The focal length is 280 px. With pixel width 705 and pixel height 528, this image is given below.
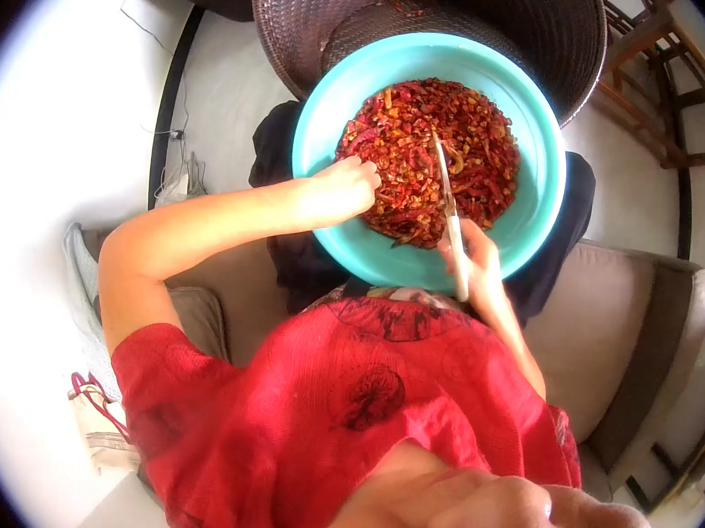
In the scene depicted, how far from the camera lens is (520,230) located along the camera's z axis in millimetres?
354

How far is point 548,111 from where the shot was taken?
23.8 centimetres

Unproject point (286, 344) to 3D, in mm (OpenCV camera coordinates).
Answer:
(-63, 76, 250)

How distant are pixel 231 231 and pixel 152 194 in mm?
953

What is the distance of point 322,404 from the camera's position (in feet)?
0.724

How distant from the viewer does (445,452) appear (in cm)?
17.2

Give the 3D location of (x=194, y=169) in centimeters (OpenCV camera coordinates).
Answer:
(-62.2, -36.9, 89.8)

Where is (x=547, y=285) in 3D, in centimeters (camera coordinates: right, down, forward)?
(32.5, 3.6, 37.4)

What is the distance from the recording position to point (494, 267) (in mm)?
308

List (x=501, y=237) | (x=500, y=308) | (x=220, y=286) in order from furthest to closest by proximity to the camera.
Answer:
1. (x=220, y=286)
2. (x=501, y=237)
3. (x=500, y=308)

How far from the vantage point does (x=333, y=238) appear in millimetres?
386

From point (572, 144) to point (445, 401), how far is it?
97.5 centimetres

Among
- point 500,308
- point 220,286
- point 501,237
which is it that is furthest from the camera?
point 220,286

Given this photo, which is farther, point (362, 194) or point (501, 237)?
point (501, 237)

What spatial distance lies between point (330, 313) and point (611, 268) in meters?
0.632

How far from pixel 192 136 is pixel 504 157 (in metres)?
1.126

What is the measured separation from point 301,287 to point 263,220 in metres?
0.216

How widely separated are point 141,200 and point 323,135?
1.048 m

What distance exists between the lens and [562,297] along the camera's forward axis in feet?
1.424

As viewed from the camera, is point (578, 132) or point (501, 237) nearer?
point (501, 237)

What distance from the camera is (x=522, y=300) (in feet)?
1.272

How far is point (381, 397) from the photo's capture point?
23.0cm
